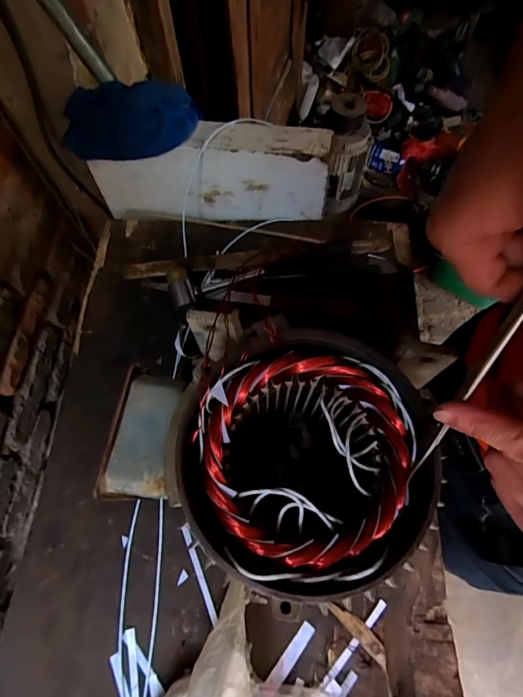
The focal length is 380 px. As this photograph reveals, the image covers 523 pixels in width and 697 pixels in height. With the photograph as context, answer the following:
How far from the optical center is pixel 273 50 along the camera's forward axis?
1.050m

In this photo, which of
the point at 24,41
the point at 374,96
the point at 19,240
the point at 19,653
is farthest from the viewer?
the point at 374,96

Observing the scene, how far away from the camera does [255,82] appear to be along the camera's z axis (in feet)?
3.606

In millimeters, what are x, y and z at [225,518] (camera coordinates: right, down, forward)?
(-25, 119, 265)

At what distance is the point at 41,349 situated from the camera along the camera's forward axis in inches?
28.61

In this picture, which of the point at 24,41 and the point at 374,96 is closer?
the point at 24,41

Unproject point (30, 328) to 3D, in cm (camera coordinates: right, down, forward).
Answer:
(-42.2, -3.6, 69.1)

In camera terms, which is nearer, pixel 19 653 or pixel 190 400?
pixel 190 400

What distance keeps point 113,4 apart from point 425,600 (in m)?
0.908

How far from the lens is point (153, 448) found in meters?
0.319

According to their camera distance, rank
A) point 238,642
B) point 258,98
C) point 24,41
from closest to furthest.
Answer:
point 238,642, point 24,41, point 258,98

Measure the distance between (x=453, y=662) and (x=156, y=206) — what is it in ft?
2.308

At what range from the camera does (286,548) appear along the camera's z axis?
0.847ft

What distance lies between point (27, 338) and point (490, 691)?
4.781 feet

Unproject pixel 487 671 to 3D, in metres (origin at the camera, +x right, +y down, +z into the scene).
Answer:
(0.629, 0.898, 1.052)

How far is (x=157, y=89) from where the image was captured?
0.529 m

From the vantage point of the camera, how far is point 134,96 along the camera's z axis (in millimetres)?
510

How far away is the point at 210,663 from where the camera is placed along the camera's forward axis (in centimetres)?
33.8

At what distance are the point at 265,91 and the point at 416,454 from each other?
1.216 m

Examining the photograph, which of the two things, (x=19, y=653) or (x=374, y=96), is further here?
(x=374, y=96)

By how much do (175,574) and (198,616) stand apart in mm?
48

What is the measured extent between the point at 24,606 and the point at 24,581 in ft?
0.078

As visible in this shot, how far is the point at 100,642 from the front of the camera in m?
0.395
